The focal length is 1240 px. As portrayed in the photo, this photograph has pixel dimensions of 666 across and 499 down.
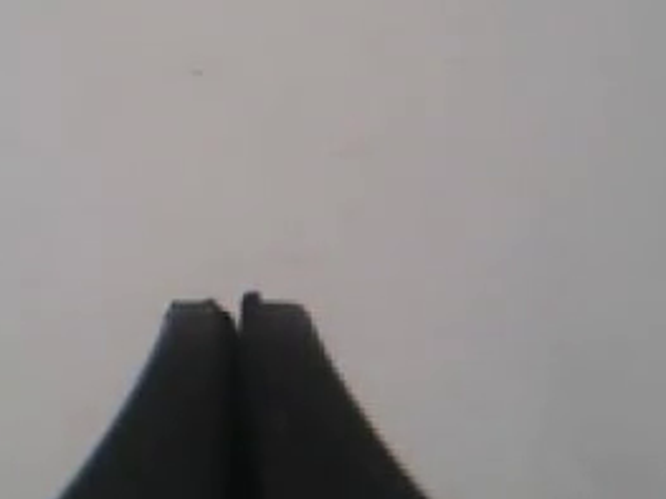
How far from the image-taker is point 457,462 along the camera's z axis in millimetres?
253

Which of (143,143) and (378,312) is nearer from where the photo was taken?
(378,312)

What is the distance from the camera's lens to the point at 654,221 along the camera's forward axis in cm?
28.7

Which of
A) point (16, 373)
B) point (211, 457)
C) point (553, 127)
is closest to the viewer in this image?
point (211, 457)

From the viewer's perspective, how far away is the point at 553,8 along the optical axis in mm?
331

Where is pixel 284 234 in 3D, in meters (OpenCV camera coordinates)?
(-0.011, -0.003, 0.290)

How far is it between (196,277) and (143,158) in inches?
1.57

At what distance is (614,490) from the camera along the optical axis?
0.249 meters

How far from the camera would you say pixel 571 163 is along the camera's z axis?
29.8 cm

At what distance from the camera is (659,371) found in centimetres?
26.4

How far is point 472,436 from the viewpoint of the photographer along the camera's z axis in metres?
0.257

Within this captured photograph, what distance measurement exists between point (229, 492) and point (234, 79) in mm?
237

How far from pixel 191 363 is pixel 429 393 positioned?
0.537 feet

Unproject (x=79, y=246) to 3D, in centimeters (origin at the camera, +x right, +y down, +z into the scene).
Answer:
(-5.9, 0.0, 29.0)

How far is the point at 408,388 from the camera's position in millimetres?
263

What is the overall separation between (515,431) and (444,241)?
0.048m

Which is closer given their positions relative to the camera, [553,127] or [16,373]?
[16,373]

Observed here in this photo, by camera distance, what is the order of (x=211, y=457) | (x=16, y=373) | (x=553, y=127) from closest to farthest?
1. (x=211, y=457)
2. (x=16, y=373)
3. (x=553, y=127)

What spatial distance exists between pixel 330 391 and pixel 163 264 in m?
0.190

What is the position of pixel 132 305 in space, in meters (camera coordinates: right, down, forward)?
(-0.045, 0.012, 0.279)

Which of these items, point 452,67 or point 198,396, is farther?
point 452,67

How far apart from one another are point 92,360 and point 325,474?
190 mm

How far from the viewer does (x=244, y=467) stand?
95mm
